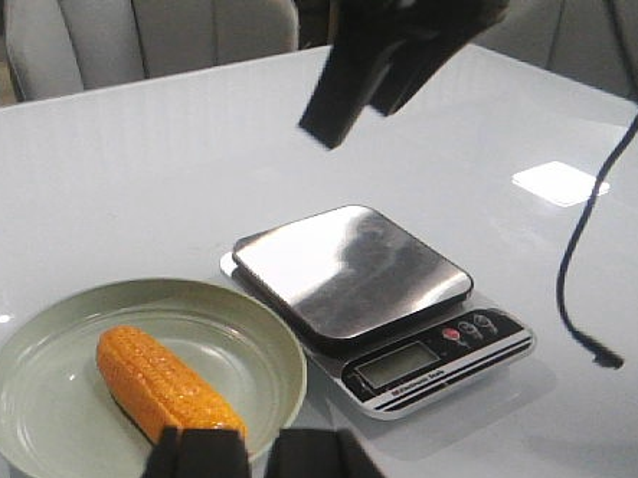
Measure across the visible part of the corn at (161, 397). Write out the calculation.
Physical size ≈ 4.5 cm
Edge pixels: (135, 424), (190, 369)
Size in pixels = √((190 - 135)² + (424 - 369)²) = 78 px
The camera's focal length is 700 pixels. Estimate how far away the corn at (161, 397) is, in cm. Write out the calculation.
Distance from the camera = focal length × physical size / size in pixels = 700 × 4.5 / 78 = 40.4 cm
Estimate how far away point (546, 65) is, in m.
1.065
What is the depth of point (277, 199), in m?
0.674
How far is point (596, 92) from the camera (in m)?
0.900
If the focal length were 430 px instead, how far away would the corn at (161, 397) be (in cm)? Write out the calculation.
Distance from the camera = focal length × physical size / size in pixels = 430 × 4.5 / 78 = 24.8 cm
